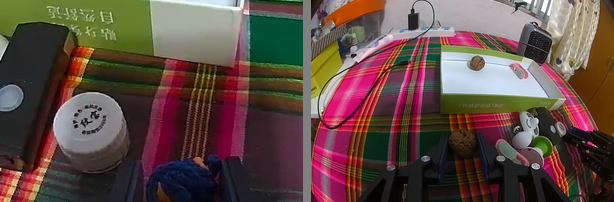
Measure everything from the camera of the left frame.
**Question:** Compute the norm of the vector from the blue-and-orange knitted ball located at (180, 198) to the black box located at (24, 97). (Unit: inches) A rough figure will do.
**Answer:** About 3in.

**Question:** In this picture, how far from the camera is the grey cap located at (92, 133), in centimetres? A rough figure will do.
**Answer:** Roughly 12cm.

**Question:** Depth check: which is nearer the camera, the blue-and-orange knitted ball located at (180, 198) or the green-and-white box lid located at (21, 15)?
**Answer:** The blue-and-orange knitted ball is nearer the lens.

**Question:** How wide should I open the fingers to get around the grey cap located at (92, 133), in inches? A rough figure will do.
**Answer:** Roughly 1in.

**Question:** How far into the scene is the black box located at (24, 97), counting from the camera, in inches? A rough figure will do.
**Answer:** The depth is 5in.

